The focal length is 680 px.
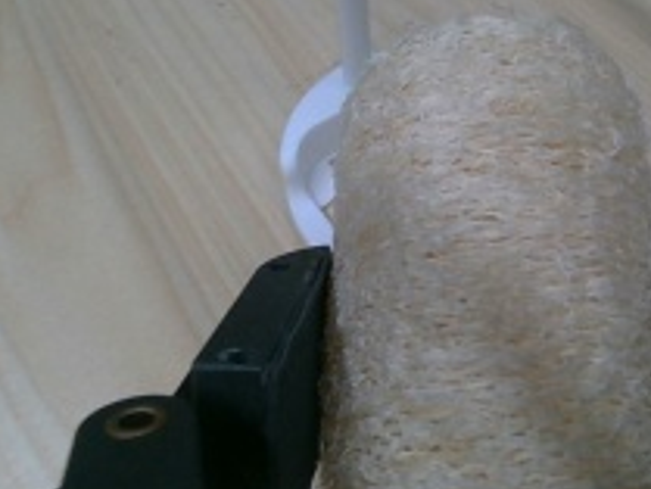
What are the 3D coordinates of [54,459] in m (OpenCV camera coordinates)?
(-0.057, 0.046, 0.154)

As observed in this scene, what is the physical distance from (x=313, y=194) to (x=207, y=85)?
0.051 meters

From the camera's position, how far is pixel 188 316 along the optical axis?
167mm

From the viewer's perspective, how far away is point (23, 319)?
0.171 meters

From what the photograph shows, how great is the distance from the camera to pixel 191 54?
0.676ft

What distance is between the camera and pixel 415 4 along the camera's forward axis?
0.210 meters

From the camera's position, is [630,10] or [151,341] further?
[630,10]

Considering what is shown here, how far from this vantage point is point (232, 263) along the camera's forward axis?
0.172 meters

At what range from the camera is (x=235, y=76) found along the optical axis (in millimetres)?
200

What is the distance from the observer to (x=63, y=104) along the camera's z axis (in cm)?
20.2

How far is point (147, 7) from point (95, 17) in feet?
0.052

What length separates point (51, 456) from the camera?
15.5 cm

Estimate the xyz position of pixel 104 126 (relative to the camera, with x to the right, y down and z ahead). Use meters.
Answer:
(-0.060, -0.032, 0.196)

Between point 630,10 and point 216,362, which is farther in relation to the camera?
point 630,10

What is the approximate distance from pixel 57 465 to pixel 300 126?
94 mm

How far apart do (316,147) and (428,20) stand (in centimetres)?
6.4

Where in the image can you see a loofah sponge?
[499,328]

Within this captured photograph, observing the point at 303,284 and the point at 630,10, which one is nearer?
the point at 303,284
